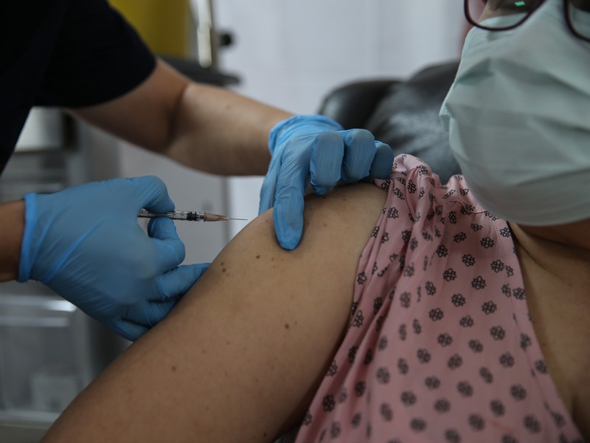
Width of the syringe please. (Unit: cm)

Somewhere near 0.8 centimetres.

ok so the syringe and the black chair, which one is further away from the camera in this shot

The black chair is further away.

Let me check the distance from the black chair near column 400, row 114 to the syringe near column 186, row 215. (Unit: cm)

Around 38.9 centimetres.

